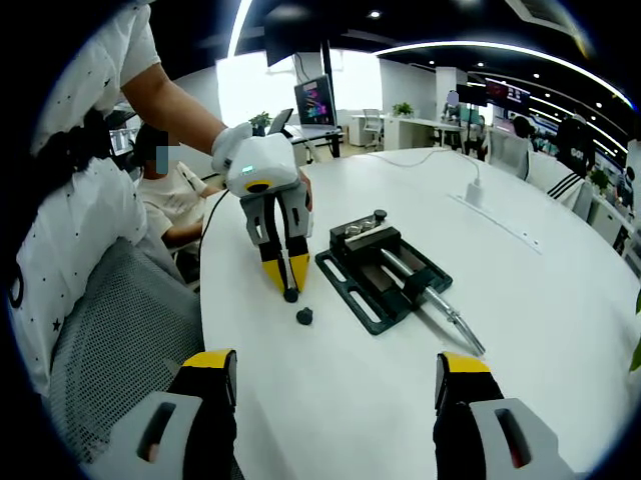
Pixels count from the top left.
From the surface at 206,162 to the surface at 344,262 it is 458cm.
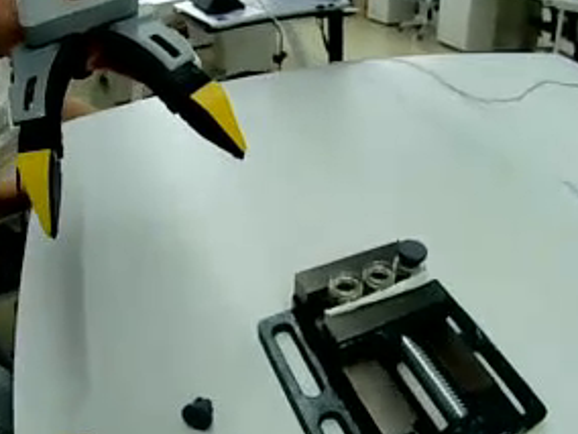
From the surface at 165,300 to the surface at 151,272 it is 4cm.
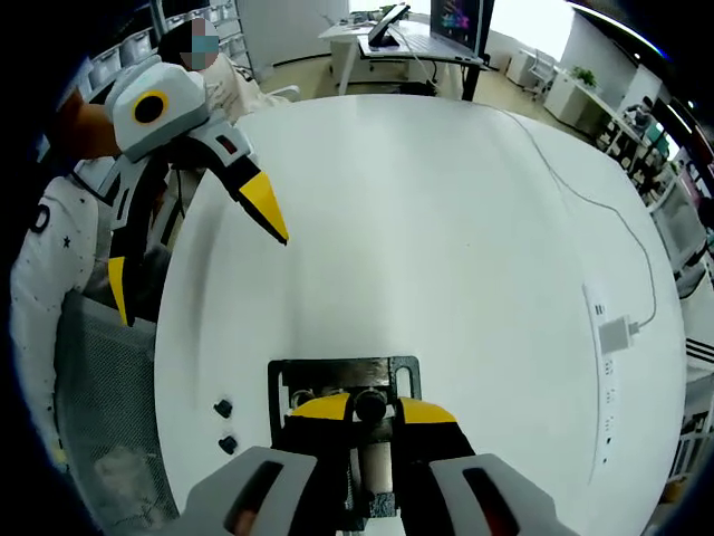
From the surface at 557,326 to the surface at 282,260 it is 33cm.
